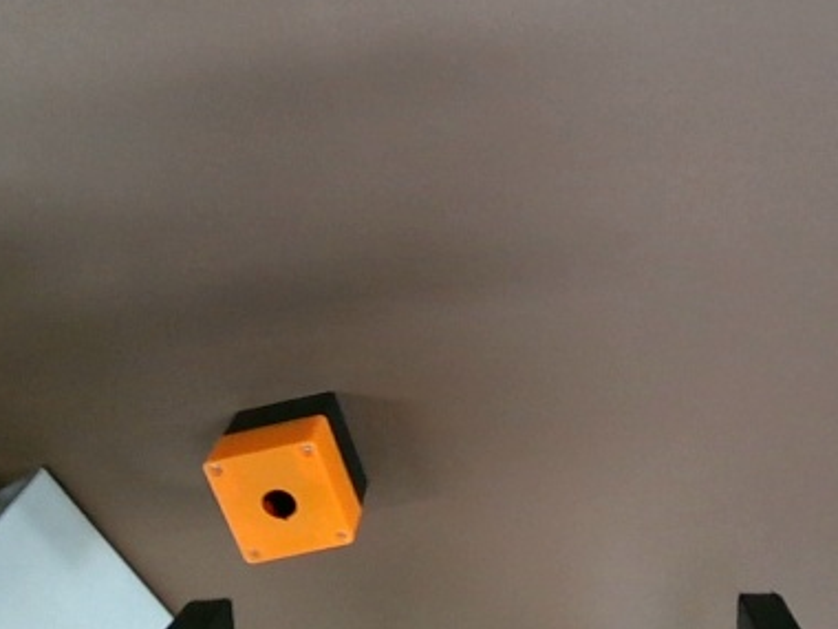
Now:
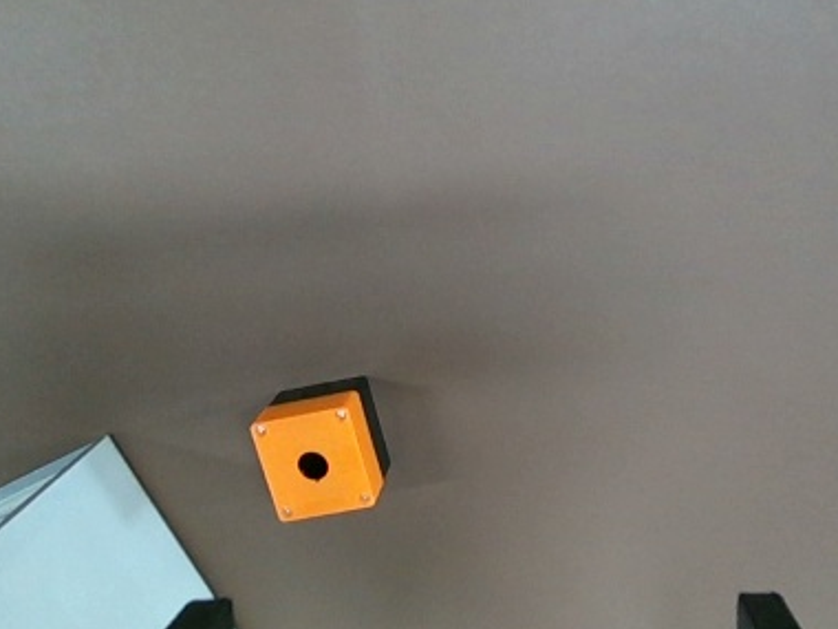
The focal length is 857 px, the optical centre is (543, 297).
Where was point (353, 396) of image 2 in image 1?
[321, 421]
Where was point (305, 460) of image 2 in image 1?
[270, 499]
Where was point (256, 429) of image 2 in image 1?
[211, 467]
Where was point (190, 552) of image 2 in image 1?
[150, 584]
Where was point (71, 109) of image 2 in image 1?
out of view
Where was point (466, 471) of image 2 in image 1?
[452, 487]
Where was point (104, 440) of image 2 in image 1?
[40, 473]
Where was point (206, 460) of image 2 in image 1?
[159, 488]
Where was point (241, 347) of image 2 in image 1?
[187, 366]
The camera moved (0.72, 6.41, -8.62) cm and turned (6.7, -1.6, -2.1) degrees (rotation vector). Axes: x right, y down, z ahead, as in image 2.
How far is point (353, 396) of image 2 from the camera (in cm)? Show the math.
Match in image 1: (321, 421)
Lens distortion: small
Corrected for the turn = (321, 421) rotated by (-6.7, 1.6, 2.1) degrees = (335, 516)
Disparity in y = 516 - 396 = 120 px
Pixels from centre = 516 - 297 = 219 px
Depth = (focal length · move down - pixels from centre · move ahead) / disparity = (857 · 6.41 - 219 · (-8.62)) / 120 = (5493.37 - (-1887.78)) / 120 = 7381.15 / 120 = 61.5 cm
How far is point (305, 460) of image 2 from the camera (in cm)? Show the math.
Match in image 1: (270, 499)
Lens distortion: small
Corrected for the turn = (270, 499) rotated by (-6.7, 1.6, 2.1) degrees = (278, 596)
Disparity in y = 596 - 460 = 136 px
Pixels from centre = 596 - 297 = 299 px
Depth = (focal length · move down - pixels from centre · move ahead) / disparity = (857 · 6.41 - 299 · (-8.62)) / 136 = (5493.37 - (-2577.38)) / 136 = 8070.75 / 136 = 59.3 cm
